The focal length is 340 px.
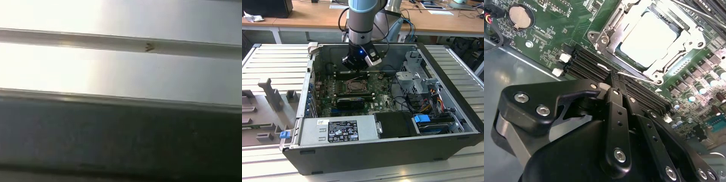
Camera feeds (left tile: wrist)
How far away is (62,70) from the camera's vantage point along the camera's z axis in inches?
9.00

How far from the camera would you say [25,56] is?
232 mm

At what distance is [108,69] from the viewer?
22.7 centimetres

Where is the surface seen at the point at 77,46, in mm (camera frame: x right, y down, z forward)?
(-28, -28, 233)

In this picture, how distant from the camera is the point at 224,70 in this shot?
22.0 centimetres

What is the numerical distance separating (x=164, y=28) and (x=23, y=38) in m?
0.092

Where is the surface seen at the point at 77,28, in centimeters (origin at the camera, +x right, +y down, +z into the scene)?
(-2.8, -4.0, 23.2)

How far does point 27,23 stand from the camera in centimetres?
23.6

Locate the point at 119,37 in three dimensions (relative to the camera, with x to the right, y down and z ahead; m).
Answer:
(0.000, -0.034, 0.228)

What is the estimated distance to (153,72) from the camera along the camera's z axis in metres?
0.224

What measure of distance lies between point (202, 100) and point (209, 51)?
3.3cm

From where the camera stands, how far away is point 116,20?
232 millimetres

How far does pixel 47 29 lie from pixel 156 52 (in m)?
0.073

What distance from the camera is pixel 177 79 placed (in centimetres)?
22.1

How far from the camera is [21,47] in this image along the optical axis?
234 millimetres
